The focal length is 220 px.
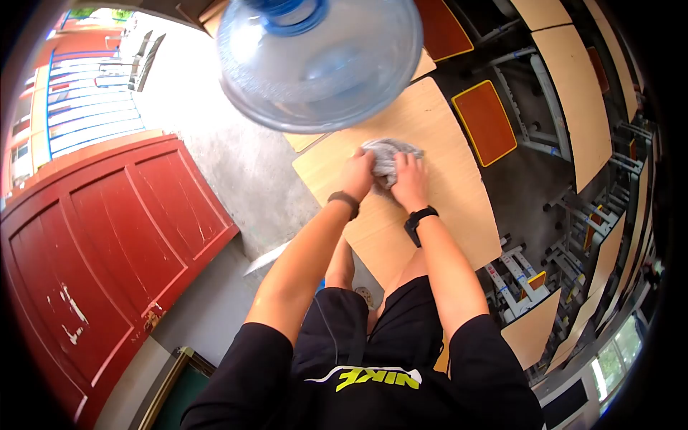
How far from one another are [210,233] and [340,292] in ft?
3.474

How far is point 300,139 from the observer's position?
566 mm

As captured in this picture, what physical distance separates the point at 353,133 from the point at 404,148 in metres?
0.138

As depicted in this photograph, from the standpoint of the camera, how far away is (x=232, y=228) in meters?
1.528

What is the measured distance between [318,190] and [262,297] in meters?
0.390

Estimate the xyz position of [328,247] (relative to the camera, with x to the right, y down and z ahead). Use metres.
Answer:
(-0.013, 0.061, 0.380)

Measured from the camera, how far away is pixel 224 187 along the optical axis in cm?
147.7

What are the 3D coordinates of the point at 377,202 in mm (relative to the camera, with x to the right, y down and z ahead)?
(118, -28, 621)

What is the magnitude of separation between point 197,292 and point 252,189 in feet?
2.609

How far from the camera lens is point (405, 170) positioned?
493 millimetres

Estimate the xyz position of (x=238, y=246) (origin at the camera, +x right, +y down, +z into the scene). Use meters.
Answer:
(-0.786, 0.273, 1.636)

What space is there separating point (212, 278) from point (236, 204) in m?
0.571

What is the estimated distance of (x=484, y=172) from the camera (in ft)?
4.074

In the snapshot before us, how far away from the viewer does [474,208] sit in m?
0.565

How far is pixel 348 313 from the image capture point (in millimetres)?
612

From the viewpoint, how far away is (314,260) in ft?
1.140

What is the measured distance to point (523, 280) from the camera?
0.970 meters

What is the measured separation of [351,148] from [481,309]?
47.2cm

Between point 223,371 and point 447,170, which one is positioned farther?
point 447,170
